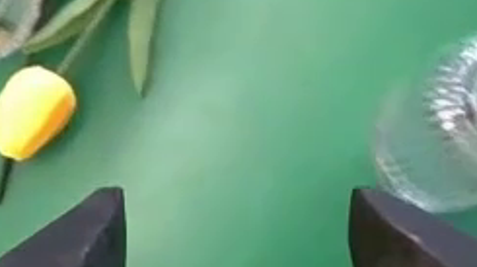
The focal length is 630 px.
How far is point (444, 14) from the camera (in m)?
0.32
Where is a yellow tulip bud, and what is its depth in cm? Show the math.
Location: (30, 114)
Edge pixels: (4, 87), (54, 137)
Size in the image = √((54 - 4)² + (137 - 87)²) = 71 px
Physical size ≈ 3.4 cm
Distance = focal length · physical size / size in the image = 630 · 3.4 / 71 = 30.2 cm
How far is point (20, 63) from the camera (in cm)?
33.0
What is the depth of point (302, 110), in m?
0.31
